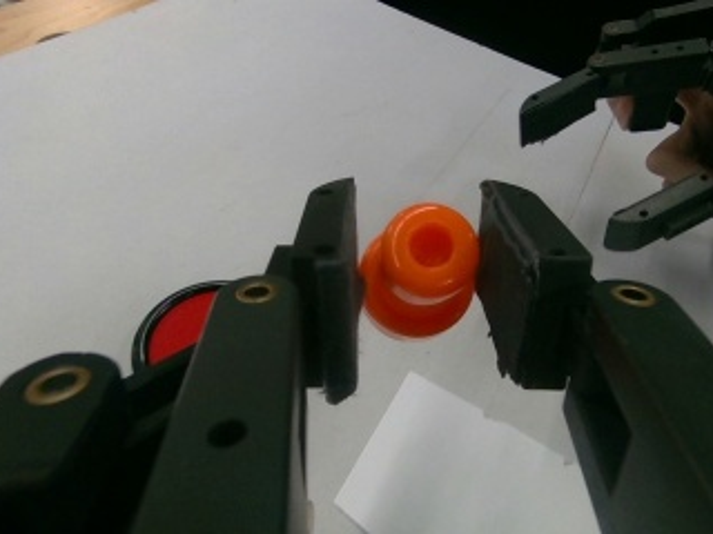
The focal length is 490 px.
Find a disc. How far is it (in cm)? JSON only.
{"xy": [179, 328], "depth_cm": 21.2}
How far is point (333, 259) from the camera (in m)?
0.08
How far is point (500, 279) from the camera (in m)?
0.09
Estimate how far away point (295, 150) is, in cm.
32.1
